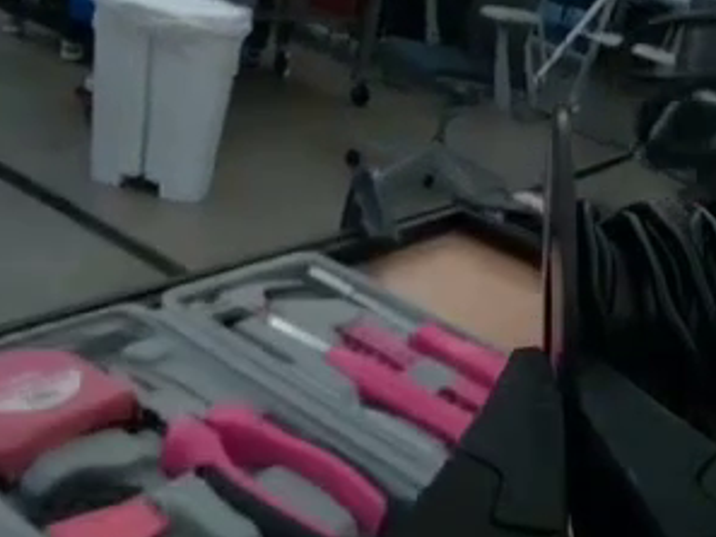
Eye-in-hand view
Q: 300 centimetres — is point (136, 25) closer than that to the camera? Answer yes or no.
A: yes
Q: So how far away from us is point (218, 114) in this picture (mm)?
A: 2605 millimetres
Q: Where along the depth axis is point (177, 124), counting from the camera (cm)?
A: 257.0 centimetres
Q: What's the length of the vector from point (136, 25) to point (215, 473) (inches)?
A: 92.6 inches
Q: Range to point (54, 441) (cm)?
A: 32.0 centimetres
